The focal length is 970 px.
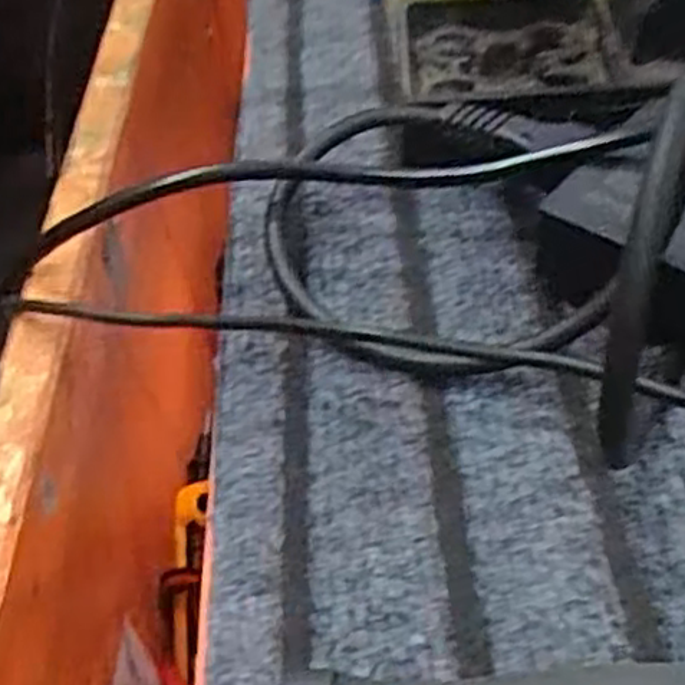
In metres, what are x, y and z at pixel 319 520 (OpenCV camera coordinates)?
(-0.005, 0.041, 0.224)

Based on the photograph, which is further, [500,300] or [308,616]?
[500,300]

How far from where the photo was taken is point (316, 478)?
9.19 inches

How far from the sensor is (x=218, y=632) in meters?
0.206

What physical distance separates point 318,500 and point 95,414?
4.37 inches

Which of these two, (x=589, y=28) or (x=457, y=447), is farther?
(x=589, y=28)

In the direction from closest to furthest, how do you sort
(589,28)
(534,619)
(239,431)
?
(534,619)
(239,431)
(589,28)

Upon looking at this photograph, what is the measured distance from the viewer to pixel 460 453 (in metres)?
0.233

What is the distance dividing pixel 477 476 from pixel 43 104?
468 mm

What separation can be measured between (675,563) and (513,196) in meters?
0.135

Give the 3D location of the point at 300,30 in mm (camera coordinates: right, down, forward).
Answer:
(-17, -132, 411)

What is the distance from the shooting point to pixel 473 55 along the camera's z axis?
1.156 ft

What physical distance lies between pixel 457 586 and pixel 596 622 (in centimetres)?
3.0

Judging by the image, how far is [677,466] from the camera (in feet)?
0.734

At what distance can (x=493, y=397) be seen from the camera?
245mm

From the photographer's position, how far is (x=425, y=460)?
0.233 m

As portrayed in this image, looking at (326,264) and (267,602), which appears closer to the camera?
(267,602)

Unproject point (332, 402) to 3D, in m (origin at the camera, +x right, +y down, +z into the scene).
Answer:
(-0.002, 0.016, 0.251)

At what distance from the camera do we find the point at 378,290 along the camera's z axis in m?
0.282

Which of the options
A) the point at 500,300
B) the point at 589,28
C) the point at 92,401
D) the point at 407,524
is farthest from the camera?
the point at 589,28

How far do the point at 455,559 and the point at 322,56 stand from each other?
24.4 cm

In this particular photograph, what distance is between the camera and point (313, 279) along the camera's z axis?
284 mm

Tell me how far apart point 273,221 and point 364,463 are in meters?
0.084
